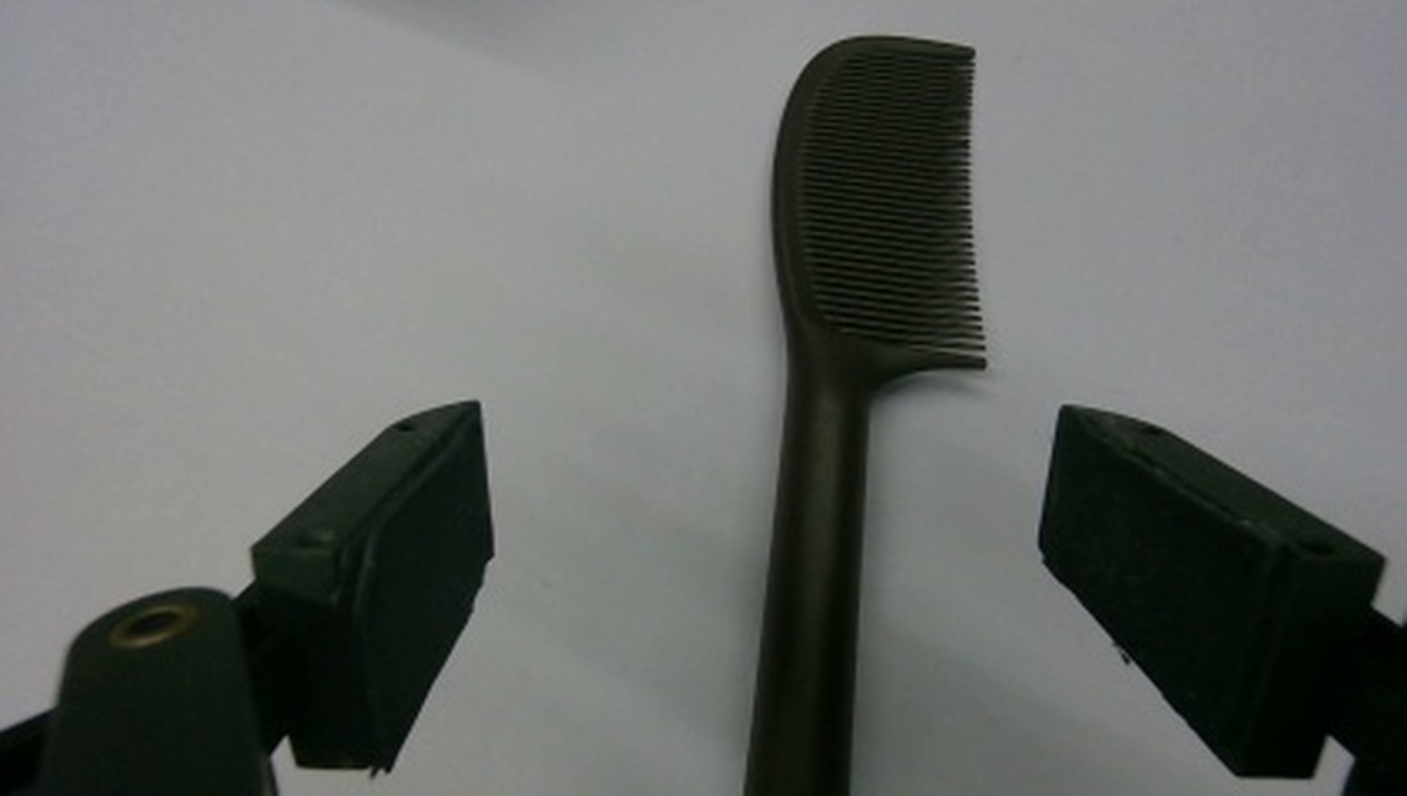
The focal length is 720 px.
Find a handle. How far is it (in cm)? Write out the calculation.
Location: (798, 754)
Opposite edges: (767, 581), (856, 590)
Size in the image = sqrt((856 - 767)^2 + (590 - 581)^2) = 89 px
Real size: about 1.8 cm
Depth = focal length * real size / size in the image = 720 * 1.8 / 89 = 14.6 cm
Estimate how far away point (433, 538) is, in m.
0.079
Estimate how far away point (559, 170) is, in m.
0.200
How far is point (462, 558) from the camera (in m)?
0.087
